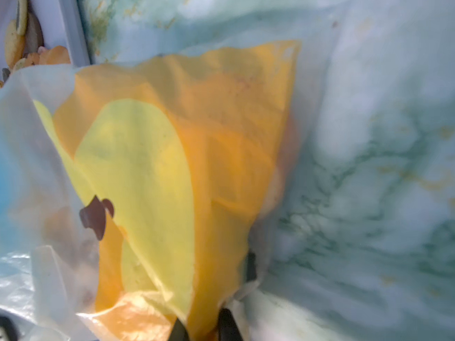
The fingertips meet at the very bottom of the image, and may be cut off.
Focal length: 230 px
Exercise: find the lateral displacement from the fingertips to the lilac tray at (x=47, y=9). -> left 11.2 cm
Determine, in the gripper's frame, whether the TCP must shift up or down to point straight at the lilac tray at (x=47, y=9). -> up
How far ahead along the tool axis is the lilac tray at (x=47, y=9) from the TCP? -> 14.3 cm
